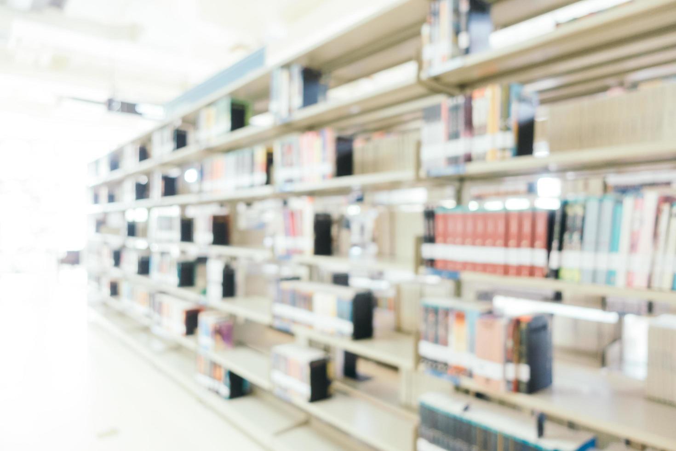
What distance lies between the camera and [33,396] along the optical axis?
3510 mm

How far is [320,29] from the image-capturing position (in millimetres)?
2385

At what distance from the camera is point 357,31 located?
7.15ft

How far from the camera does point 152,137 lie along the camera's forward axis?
4.68 m

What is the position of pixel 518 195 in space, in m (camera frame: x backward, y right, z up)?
(-2.79, 1.13, 0.19)

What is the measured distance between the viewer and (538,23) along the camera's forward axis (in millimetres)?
4516

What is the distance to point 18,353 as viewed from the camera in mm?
4531

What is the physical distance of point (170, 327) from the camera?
3998 mm

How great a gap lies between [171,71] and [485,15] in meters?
6.05

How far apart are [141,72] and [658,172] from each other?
22.6 feet

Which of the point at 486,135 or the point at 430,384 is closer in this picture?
the point at 486,135

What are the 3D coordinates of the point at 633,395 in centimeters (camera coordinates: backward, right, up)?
(-159, 105, -60)

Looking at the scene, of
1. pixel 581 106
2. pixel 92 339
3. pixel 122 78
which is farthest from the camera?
pixel 122 78

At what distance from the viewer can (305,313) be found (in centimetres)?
253

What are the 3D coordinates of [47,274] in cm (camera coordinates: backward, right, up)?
(-994, -646, -108)

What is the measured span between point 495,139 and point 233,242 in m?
2.40

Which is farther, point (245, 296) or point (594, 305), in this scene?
point (245, 296)

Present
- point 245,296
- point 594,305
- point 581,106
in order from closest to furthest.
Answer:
point 581,106, point 594,305, point 245,296

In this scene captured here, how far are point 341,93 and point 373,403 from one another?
232 inches

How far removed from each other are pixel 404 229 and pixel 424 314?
0.51m

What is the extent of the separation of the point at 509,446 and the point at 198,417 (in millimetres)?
2313

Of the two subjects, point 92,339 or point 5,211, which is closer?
point 92,339

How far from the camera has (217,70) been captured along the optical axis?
605cm
